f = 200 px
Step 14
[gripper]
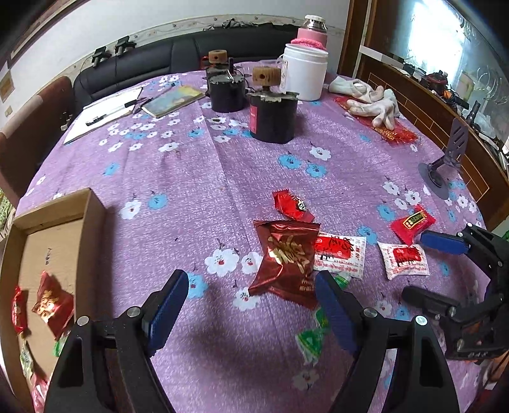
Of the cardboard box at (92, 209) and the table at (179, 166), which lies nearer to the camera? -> The cardboard box
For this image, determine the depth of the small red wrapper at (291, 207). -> Approximately 16.4 centimeters
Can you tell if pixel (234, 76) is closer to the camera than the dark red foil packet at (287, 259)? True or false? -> False
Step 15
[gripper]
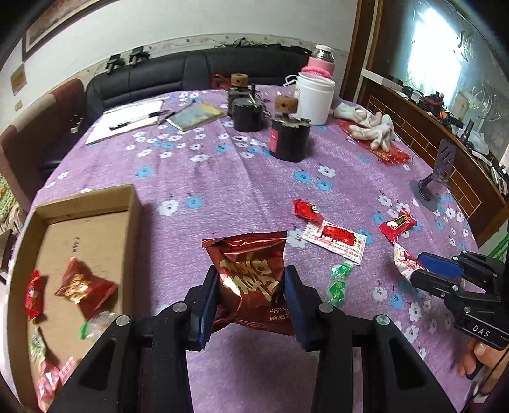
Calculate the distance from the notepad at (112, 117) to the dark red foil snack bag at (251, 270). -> Approximately 54.7 centimeters
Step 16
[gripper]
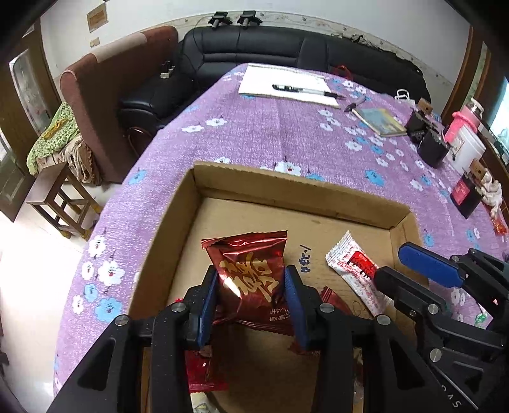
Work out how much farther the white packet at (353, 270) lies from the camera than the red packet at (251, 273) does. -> Approximately 2.5 centimeters
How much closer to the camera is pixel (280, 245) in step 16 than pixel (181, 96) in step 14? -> 19.0 centimeters
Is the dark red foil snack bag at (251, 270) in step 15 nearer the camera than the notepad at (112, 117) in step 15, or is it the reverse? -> The dark red foil snack bag
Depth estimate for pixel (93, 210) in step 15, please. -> Approximately 19.0 centimeters
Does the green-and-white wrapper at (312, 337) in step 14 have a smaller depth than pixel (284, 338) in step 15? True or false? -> True
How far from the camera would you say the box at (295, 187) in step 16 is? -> Approximately 14.8 centimeters
